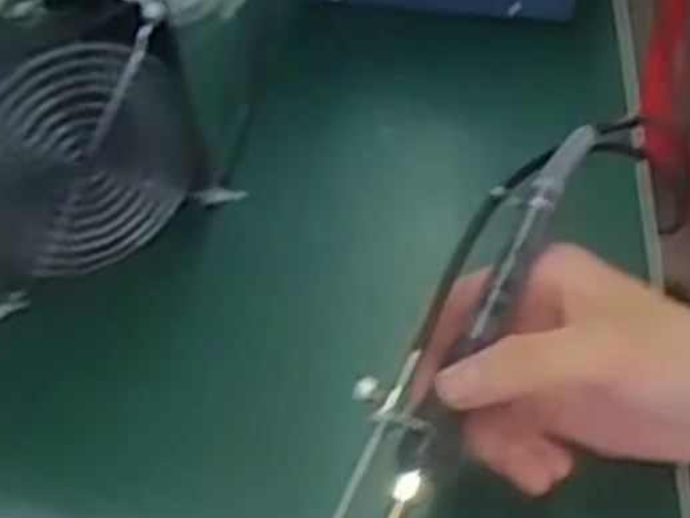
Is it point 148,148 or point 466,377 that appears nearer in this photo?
point 466,377

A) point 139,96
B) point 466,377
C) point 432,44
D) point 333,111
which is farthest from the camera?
point 333,111

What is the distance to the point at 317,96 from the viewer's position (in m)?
0.759

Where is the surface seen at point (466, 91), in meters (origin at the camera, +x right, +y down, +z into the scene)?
(0.081, -0.111, 0.722)

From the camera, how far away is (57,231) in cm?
50.0

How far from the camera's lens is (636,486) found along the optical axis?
39.0 cm

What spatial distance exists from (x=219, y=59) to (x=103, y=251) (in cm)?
24.9

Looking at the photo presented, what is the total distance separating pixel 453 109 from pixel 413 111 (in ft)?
0.091

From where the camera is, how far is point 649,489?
0.390 metres

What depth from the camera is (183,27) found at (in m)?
0.691

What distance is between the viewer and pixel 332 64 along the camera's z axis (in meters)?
0.729

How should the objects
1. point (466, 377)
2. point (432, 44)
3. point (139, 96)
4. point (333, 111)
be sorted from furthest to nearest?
point (333, 111), point (432, 44), point (139, 96), point (466, 377)

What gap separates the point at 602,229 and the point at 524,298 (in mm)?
534

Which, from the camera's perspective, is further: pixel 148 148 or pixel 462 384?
pixel 148 148

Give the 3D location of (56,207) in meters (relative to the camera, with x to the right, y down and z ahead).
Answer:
(-0.130, -0.023, 0.494)

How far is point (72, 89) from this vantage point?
1.563ft

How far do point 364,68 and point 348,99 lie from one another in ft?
0.117

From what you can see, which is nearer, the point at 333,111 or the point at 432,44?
the point at 432,44

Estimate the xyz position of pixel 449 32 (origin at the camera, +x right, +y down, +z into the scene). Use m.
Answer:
(0.064, -0.138, 0.669)

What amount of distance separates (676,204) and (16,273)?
3.684ft

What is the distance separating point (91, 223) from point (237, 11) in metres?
0.238

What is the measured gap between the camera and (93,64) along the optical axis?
475 millimetres

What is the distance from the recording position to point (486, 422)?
368 millimetres
